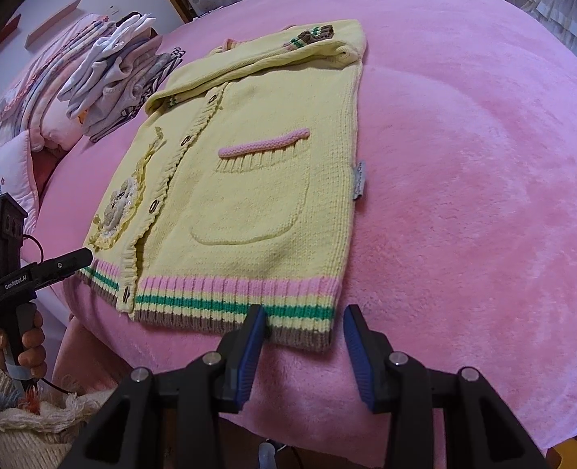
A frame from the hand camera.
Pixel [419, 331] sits 3.7 inches from the camera.
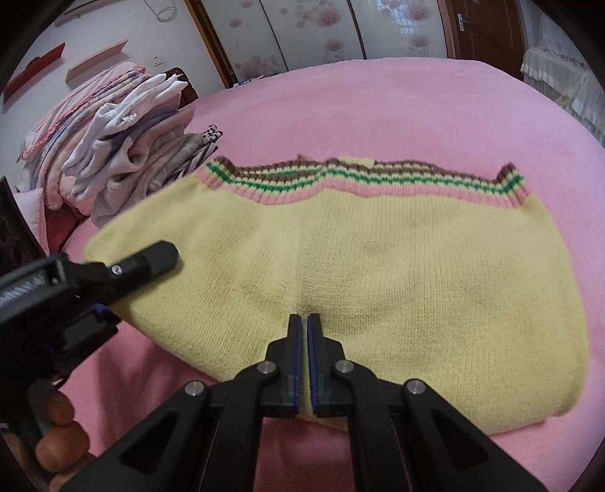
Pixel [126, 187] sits 10.5 inches from the camera.
